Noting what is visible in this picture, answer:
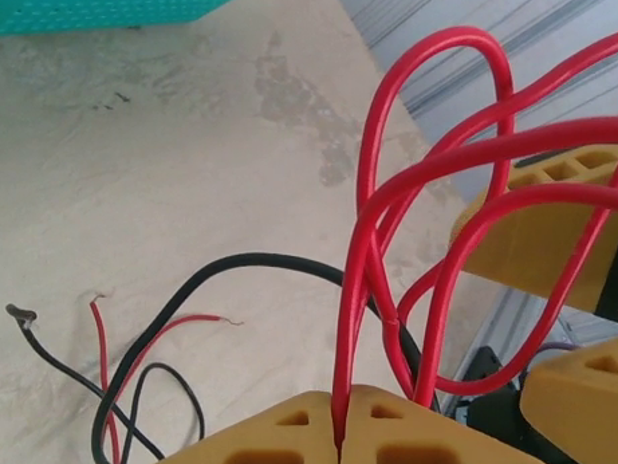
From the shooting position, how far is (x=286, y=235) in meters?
0.45

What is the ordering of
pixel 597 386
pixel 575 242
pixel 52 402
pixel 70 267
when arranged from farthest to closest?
pixel 70 267 → pixel 52 402 → pixel 575 242 → pixel 597 386

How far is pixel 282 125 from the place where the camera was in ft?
1.62

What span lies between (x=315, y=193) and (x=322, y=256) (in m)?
0.06

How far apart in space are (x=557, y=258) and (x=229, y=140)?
12.95 inches

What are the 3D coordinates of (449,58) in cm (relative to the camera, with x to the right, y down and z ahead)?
(18.5, -22.8, 67.4)

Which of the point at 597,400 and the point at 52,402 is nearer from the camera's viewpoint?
the point at 597,400

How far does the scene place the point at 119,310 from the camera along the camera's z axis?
0.33m

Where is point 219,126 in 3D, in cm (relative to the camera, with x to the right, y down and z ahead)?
(-7.5, -8.9, 44.2)

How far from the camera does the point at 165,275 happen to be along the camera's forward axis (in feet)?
1.19

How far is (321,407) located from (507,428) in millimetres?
431

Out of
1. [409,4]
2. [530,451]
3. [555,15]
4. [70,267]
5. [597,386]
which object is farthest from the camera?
[409,4]

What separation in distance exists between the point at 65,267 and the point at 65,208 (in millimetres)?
39

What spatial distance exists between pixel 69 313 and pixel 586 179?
0.28 m

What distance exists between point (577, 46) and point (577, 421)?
60.7 cm

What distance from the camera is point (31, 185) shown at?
0.33m

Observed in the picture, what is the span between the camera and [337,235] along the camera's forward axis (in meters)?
0.49

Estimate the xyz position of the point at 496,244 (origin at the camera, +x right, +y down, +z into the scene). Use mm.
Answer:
(58, 4, 160)

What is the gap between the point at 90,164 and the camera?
355 millimetres

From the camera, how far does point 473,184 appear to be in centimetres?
72.6

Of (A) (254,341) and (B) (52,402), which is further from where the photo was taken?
(A) (254,341)

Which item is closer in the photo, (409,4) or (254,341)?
(254,341)

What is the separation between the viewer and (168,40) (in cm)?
43.9
